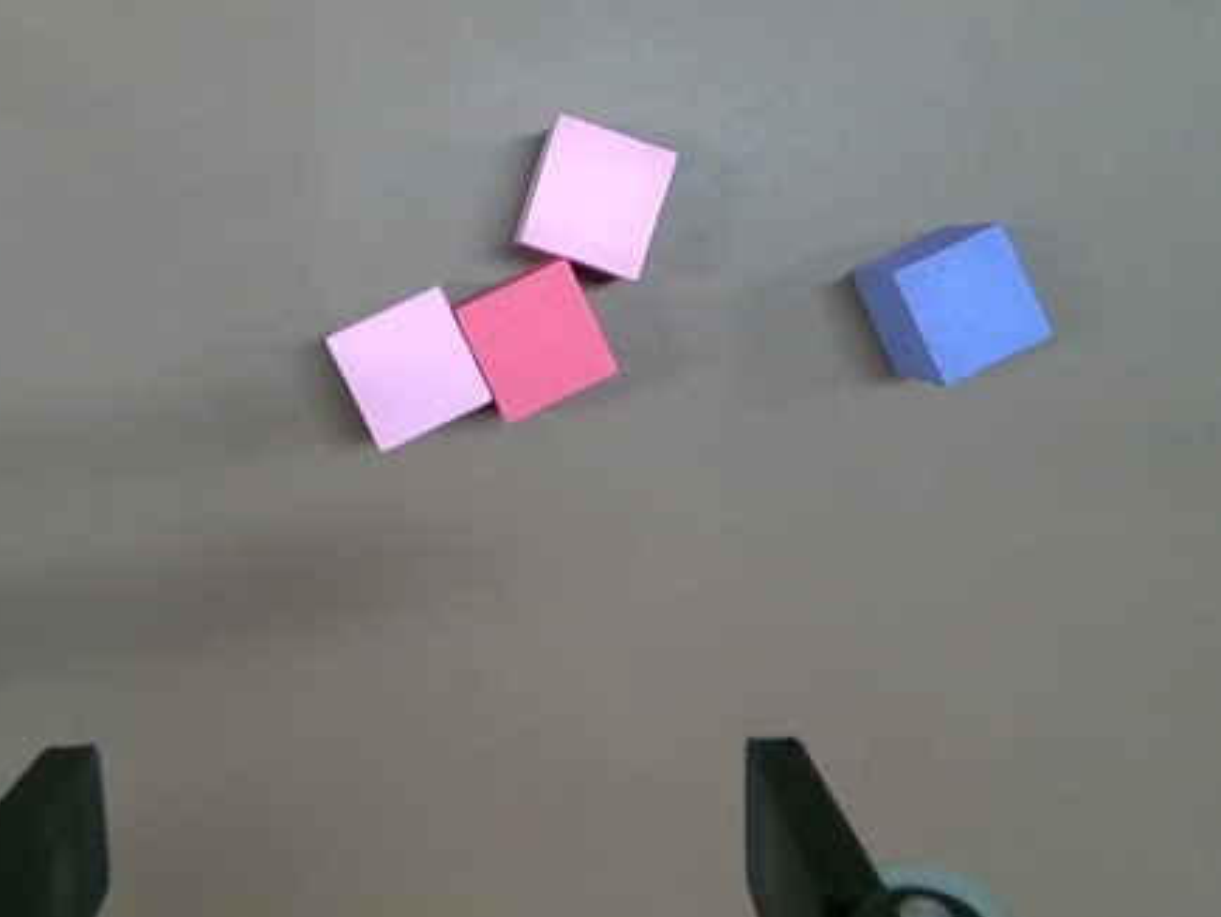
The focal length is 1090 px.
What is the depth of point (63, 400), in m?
0.569
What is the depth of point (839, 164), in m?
0.572
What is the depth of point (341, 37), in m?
0.557
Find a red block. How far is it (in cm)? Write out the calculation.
Position in the image: (538, 341)
Edges: (509, 283), (562, 398)
Span in the image = √((562 − 509)² + (398 − 283)²) = 127 px
Real span ≈ 6.0 cm
Distance = focal length × real span / span in the image = 1090 × 6.0 / 127 = 51.5 cm
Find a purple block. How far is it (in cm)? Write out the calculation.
Position in the image: (952, 302)
Edges: (878, 339), (1025, 270)
Span in the image = √((1025 − 878)² + (339 − 270)²) = 162 px
Real span ≈ 7.9 cm
Distance = focal length × real span / span in the image = 1090 × 7.9 / 162 = 53.2 cm
